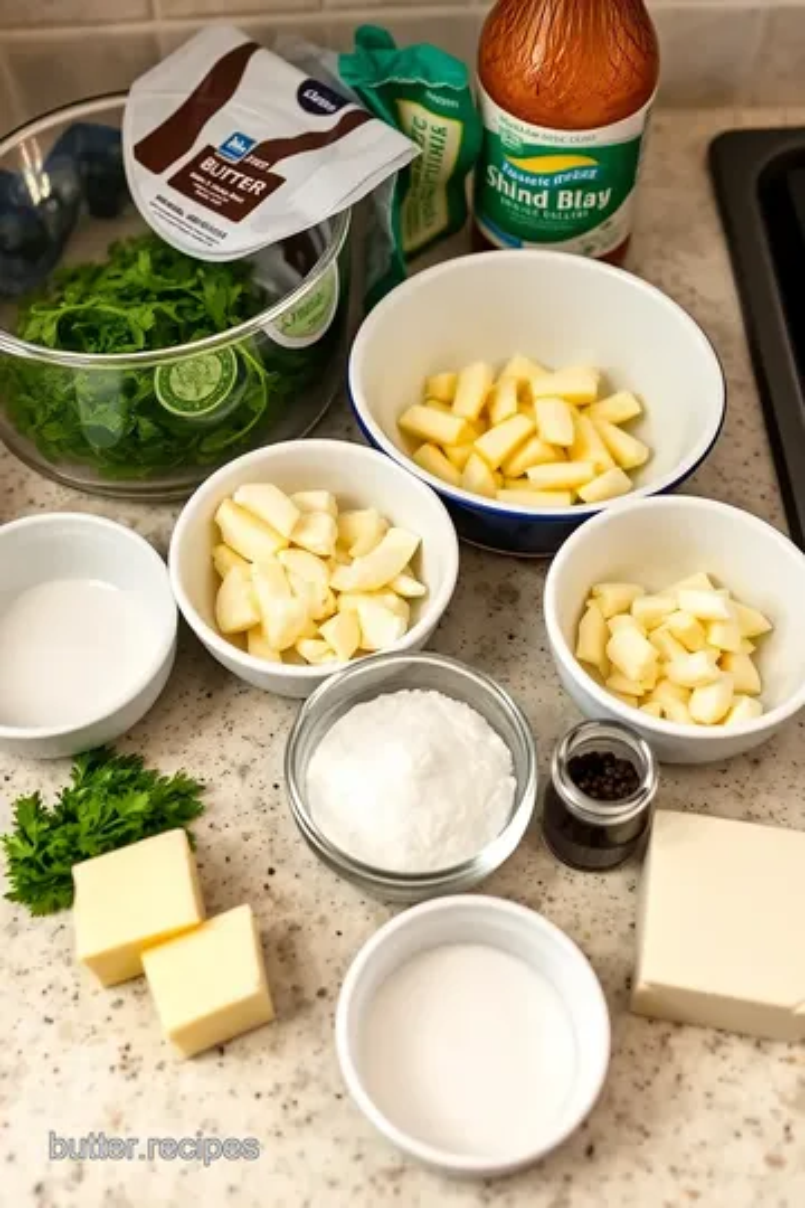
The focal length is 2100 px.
| measured depth of the white ceramic bowl at <555, 336> (meters) | 0.929 |
| farthest of the white butter block at <211, 983> and the green plastic bag at <437, 133> | green plastic bag |
| the white bowl of salt at <472, 1034> aperture needed (meters) | 0.101 |
| the butter package at <247, 148> span across (meters) | 0.121 |
